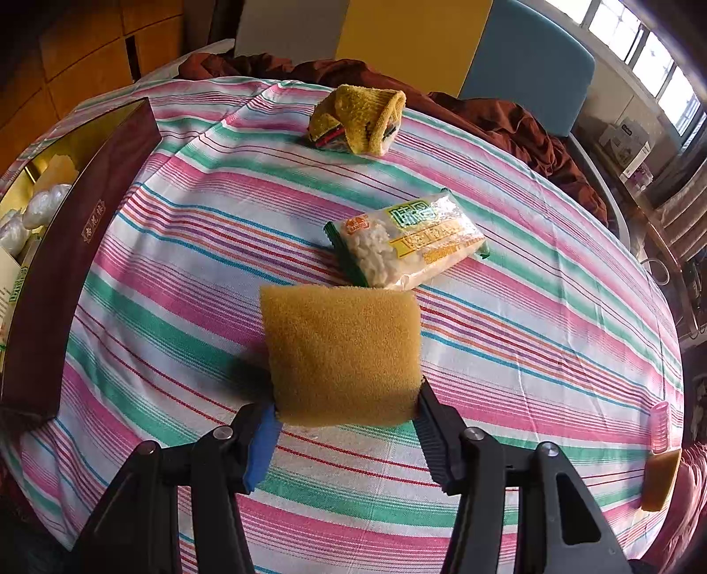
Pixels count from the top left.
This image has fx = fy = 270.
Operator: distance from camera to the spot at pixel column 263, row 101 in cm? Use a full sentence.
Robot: The distance between the lens and the spot at pixel column 263, row 101 is 23.0 centimetres.
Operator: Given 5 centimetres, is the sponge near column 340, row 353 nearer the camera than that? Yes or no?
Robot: no
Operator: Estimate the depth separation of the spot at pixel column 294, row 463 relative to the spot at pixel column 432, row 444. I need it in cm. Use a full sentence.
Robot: The distance from the camera to the spot at pixel column 294, row 463 exceeds that to the spot at pixel column 432, row 444 by 2.5 centimetres.
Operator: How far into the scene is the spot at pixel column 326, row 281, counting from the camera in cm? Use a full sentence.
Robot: The distance from the camera to the spot at pixel column 326, row 281 is 14.9 centimetres.
